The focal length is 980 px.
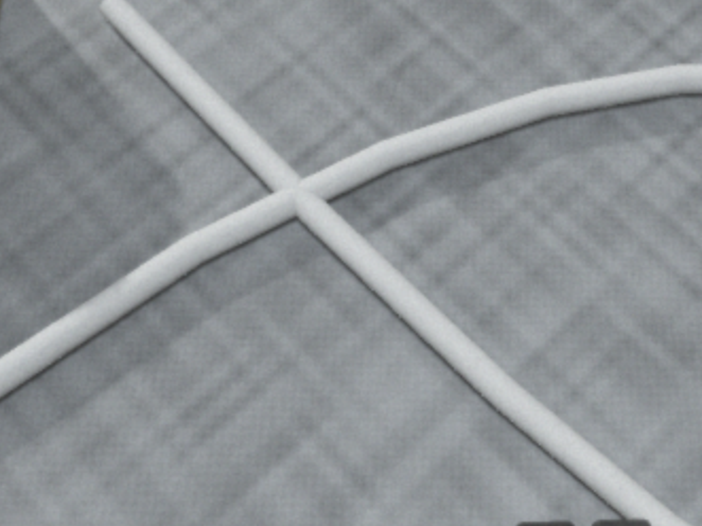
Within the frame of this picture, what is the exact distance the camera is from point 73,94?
0.23 meters

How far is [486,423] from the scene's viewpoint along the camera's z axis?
0.19 metres

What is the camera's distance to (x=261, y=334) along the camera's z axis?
20.4cm

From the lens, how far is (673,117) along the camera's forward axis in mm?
215
